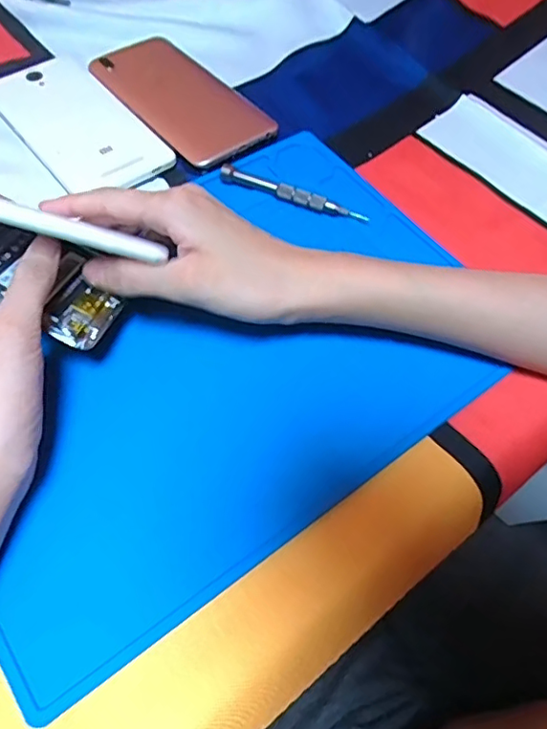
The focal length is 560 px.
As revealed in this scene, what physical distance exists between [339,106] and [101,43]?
0.21 meters

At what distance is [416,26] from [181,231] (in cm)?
41.8

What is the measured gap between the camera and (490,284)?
0.30m

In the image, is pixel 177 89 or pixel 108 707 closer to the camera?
pixel 108 707

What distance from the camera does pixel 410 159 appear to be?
1.354 ft

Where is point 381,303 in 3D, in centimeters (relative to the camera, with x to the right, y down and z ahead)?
(5.5, -3.1, 28.8)

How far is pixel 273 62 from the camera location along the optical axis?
46.3 centimetres

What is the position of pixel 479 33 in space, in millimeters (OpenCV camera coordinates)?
(192, -309, 526)

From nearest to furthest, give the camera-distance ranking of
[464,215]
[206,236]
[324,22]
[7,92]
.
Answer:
[206,236] → [464,215] → [7,92] → [324,22]

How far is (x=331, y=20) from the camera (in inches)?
19.10

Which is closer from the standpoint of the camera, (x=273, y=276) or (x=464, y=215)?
(x=273, y=276)

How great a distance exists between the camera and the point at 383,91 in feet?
1.47

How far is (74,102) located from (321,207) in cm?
20.3

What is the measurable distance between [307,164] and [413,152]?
0.08 meters

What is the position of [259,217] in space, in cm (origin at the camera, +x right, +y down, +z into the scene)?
(-0.9, -10.0, 38.3)

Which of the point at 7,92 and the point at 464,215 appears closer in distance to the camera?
the point at 464,215

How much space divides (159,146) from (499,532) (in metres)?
0.42

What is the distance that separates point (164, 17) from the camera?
48.1 cm

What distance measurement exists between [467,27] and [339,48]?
145 millimetres

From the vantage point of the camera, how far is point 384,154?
16.35 inches

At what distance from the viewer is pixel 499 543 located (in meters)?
0.49

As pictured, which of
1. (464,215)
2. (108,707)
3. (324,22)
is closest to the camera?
(108,707)

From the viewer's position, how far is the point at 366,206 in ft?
1.26
